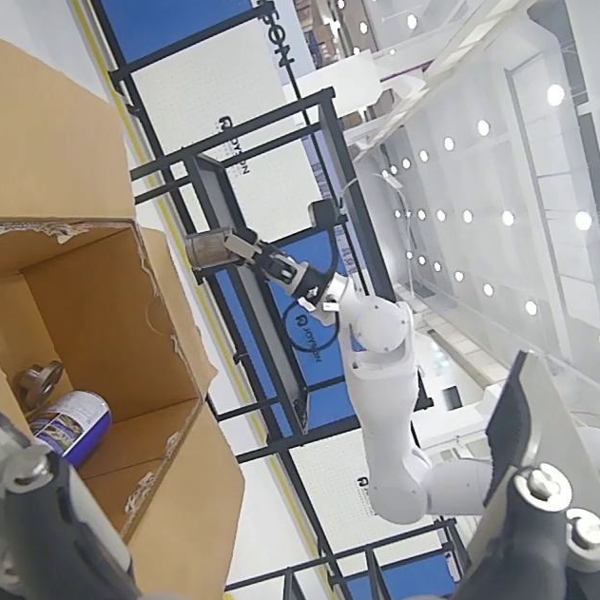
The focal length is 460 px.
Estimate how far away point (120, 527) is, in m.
0.322
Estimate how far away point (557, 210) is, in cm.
509.4
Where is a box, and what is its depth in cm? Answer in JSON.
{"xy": [53, 187], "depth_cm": 34.3}
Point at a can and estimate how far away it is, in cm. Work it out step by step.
Position in the image: (75, 421)
Endpoints: (49, 404), (99, 440)
Span in the image = sqrt((99 - 49)**2 + (440 - 404)**2) = 62 px
True span ~ 6.1 cm
Depth = focal length * true span / span in the image = 460 * 6.1 / 62 = 45.3 cm
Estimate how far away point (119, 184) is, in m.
0.477
